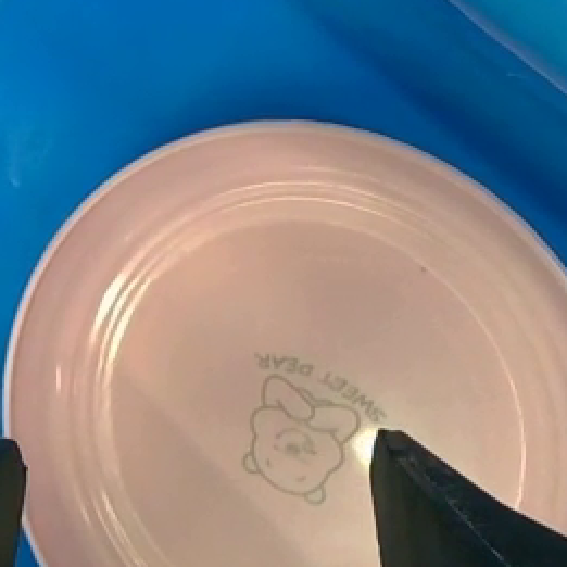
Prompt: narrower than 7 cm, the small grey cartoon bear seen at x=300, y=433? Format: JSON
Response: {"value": true}

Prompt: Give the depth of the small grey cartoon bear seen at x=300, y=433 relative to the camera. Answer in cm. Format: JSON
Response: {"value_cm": 25.7}

